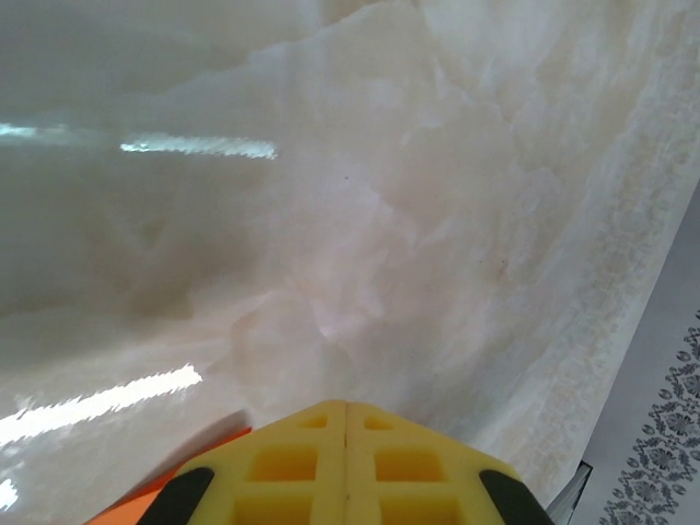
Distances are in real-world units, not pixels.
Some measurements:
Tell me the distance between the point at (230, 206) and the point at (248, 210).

~0.2 in

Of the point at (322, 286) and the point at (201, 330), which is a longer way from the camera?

The point at (322, 286)

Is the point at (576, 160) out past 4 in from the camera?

Yep

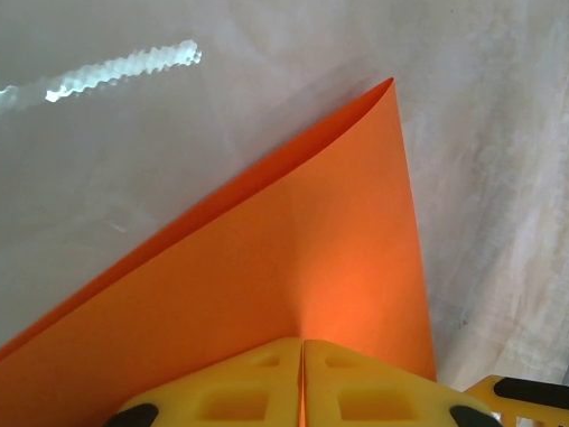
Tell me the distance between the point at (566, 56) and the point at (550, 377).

~9.9 in

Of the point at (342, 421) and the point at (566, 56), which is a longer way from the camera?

The point at (566, 56)

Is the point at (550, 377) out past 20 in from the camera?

Nope

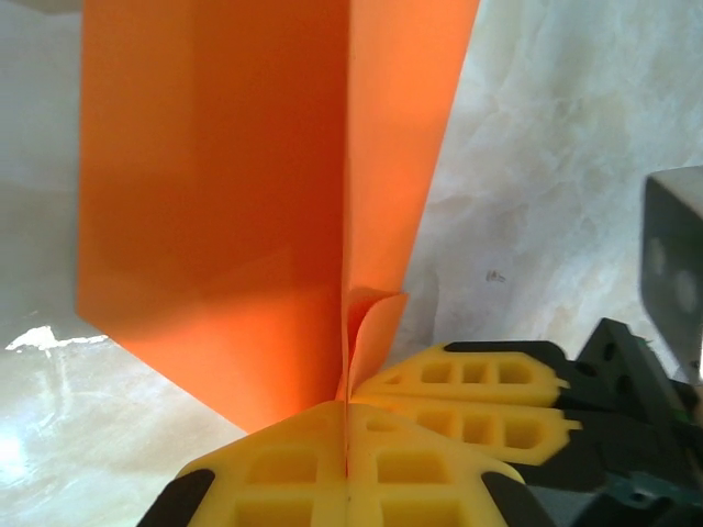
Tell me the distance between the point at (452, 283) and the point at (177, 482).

~4.9 in

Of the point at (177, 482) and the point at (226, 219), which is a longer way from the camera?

The point at (226, 219)

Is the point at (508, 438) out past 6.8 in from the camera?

Nope

